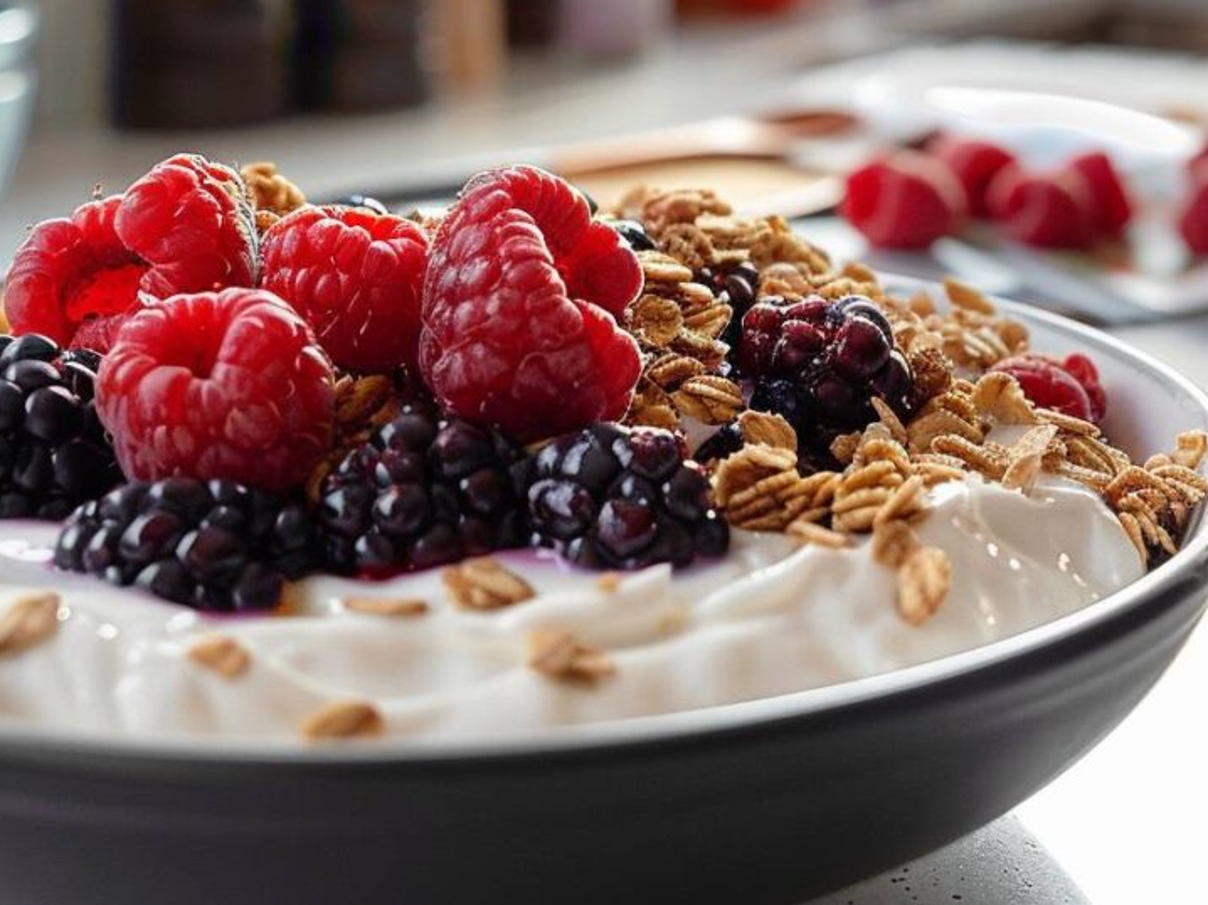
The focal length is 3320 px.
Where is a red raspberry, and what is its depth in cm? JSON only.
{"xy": [527, 308], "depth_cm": 33.6}
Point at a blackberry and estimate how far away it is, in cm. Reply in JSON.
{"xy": [192, 542], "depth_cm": 32.1}
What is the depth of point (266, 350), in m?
0.33
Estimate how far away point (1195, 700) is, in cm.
39.0
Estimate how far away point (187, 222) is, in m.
0.35
